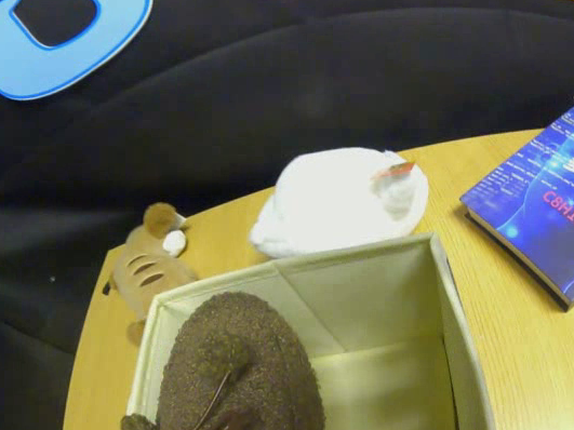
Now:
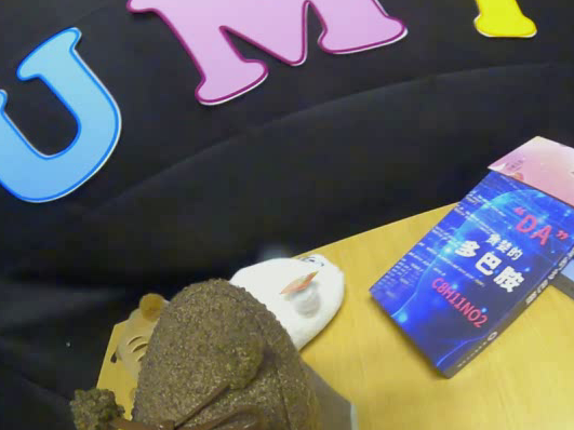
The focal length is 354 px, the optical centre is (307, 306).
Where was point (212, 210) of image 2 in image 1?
[248, 106]
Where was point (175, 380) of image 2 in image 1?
moved
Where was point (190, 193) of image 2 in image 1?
[224, 85]
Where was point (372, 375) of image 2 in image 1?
[472, 295]
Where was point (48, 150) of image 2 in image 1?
[54, 41]
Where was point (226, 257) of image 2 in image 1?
[260, 166]
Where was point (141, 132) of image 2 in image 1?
[175, 14]
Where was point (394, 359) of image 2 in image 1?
[494, 281]
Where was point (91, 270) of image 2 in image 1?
[86, 184]
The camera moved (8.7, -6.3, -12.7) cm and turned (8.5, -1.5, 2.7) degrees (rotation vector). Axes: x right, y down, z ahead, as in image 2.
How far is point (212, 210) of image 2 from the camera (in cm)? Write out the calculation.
Same point in image 1: (248, 106)
Lens distortion: too large to triangulate
Depth ≈ 62.4 cm
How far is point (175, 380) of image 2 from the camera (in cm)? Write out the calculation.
Same point in image 1: it moved, so can't triangulate
Depth ≈ 13.0 cm
